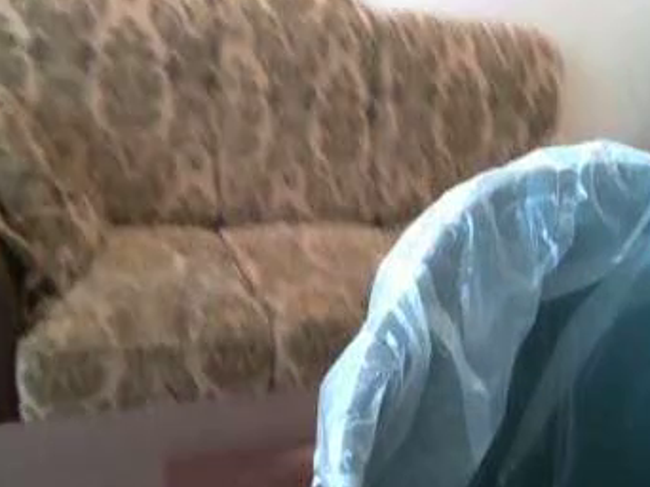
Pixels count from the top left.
What depth would a depth sensor at the camera report for the bag located at x=603, y=335? Answer in m. -> roughly 0.30 m
Estimate the distance from the camera to the point at x=352, y=84. Answer in m. -> roughly 2.04 m
How do the point at x=76, y=147 and the point at x=299, y=77 compare, which is closer to the camera? -> the point at x=76, y=147
What is the direct line distance between the point at x=352, y=84 and the bag located at x=603, y=335? Answer in m. -> roughly 1.79 m
How far does the camera sit from the point at x=363, y=257? Answer in m. -> roughly 1.73 m
How far away from the viewer does the point at x=272, y=65 sit? Answer in m. -> roughly 1.93 m
How far off is the point at x=101, y=99 from whoever took this picture? Answer in m. -> roughly 1.73 m
What's the 3D distance the point at x=101, y=99 to the point at x=363, y=257? Answer in m. -> roughly 0.80 m
